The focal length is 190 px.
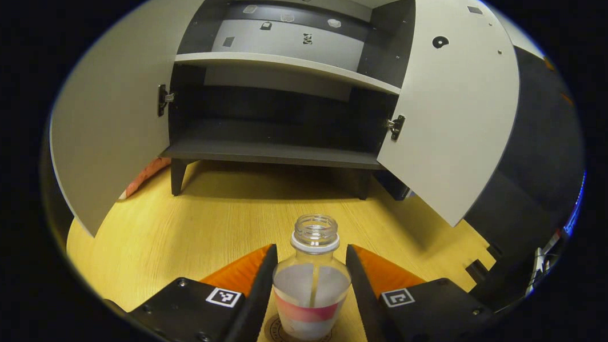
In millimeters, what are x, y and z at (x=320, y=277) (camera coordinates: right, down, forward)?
(10, 79, 100)

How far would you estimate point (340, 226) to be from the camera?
0.346 m

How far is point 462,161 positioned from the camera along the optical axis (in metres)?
0.184

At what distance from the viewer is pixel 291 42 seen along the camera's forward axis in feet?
1.427

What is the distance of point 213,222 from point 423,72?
50.6 cm

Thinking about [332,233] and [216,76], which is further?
[216,76]

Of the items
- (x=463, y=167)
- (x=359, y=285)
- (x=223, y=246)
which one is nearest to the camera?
(x=359, y=285)

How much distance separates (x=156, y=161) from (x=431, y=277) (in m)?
0.706

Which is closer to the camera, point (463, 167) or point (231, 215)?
point (463, 167)

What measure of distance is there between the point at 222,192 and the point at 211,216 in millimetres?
82

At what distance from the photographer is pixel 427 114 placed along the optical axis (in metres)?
0.245

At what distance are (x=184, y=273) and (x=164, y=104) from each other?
30.6 centimetres

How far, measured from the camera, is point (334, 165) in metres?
0.345

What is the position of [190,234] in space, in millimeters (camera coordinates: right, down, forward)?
(-205, 129, 262)

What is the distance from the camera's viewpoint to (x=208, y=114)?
0.490 m

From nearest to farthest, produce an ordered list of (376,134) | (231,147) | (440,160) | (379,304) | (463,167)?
1. (379,304)
2. (463,167)
3. (440,160)
4. (231,147)
5. (376,134)

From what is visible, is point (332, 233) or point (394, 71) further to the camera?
point (394, 71)

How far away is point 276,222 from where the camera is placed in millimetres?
333

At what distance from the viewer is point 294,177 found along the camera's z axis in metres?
0.481

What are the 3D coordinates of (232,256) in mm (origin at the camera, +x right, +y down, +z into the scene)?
(-115, 155, 247)

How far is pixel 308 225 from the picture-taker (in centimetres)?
11.3

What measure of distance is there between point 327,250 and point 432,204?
0.229m

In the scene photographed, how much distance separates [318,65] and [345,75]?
2.06 inches
